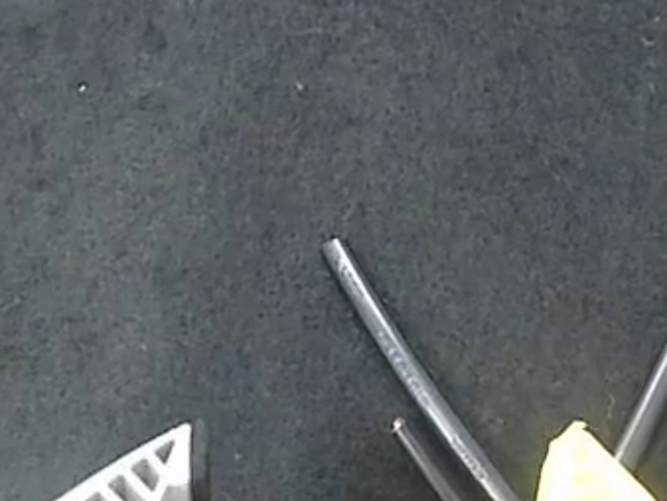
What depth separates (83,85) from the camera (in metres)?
0.19

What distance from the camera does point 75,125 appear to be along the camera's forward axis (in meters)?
0.18

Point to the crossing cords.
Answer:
(421, 385)

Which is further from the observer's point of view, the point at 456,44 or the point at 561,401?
the point at 456,44

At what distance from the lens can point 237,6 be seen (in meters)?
0.19

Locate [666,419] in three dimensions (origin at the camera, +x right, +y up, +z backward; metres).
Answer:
(0.061, -0.031, -0.170)

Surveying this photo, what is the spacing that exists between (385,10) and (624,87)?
50mm

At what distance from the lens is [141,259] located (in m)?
0.17

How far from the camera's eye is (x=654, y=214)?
18.2 cm

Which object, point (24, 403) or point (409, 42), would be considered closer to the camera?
point (24, 403)

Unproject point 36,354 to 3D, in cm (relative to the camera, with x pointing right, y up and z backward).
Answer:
(-5.8, -2.0, -16.9)

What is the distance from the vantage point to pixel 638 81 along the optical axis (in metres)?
0.19

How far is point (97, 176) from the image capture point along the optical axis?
18.0cm

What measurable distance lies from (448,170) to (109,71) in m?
0.07

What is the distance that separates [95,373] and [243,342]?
29 mm

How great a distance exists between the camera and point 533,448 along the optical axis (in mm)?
167

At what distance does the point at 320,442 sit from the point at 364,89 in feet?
0.24
